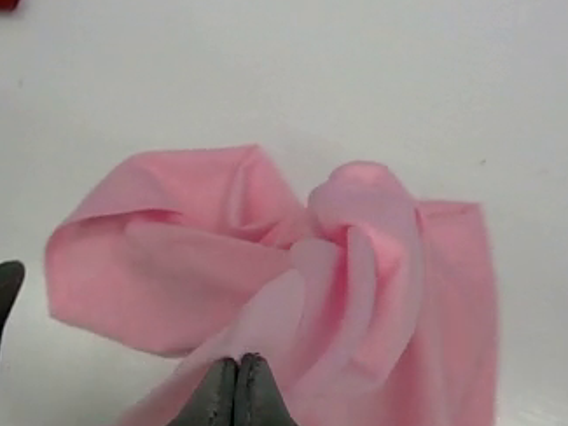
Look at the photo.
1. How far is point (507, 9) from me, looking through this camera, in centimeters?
56.0 centimeters
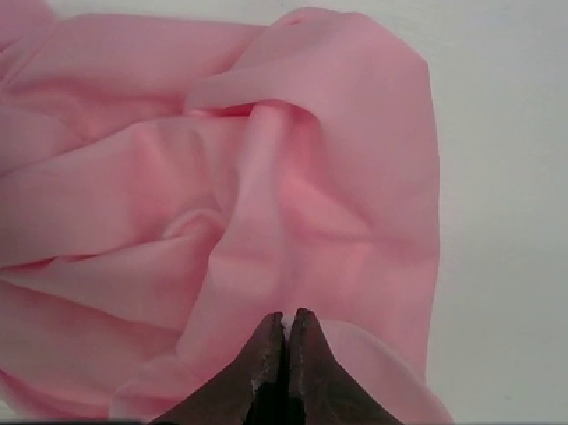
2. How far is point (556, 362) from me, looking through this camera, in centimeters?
32.7 centimeters
